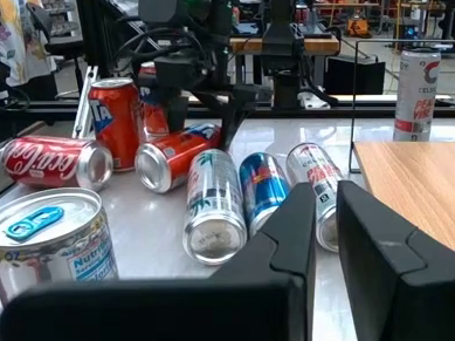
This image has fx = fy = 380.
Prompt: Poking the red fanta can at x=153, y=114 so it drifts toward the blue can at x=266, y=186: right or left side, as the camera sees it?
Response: left

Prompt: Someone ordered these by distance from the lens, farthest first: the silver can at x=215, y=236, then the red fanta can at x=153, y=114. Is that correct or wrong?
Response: wrong

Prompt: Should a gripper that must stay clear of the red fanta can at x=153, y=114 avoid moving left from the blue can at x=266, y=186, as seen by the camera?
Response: yes

